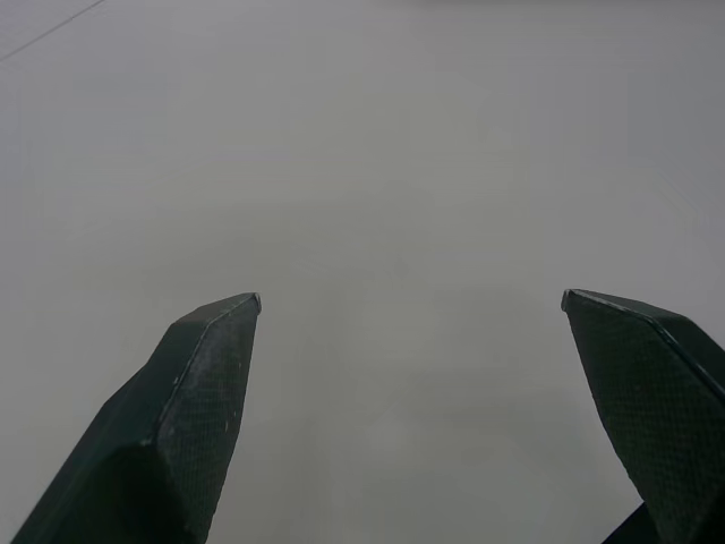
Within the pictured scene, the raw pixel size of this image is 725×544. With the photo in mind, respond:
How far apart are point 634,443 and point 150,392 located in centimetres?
7.7

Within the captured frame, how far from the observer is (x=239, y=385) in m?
0.09

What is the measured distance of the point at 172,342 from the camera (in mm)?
68

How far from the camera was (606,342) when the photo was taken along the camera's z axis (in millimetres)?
83

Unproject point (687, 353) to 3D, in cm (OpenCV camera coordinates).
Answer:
(4.7, 1.2, 6.4)

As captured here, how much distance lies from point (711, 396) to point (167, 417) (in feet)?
0.23

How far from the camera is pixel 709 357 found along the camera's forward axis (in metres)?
0.06

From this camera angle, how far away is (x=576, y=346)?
3.78 inches

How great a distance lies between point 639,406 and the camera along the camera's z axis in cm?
7.3

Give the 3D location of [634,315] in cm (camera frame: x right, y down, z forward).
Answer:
(4.6, 0.7, 7.5)

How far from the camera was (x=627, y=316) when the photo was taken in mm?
76

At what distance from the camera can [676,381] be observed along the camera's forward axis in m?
0.06

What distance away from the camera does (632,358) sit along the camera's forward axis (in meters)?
0.07

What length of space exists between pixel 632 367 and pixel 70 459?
8.5 cm

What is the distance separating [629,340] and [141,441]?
76mm

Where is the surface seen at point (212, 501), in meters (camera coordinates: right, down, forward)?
(-0.023, 0.036, 0.069)
